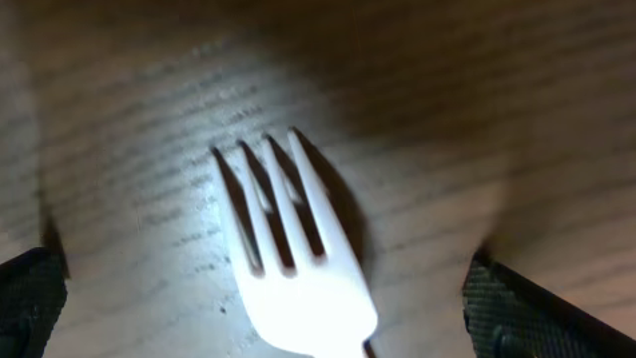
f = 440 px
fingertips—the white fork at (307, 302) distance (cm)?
1.3 centimeters
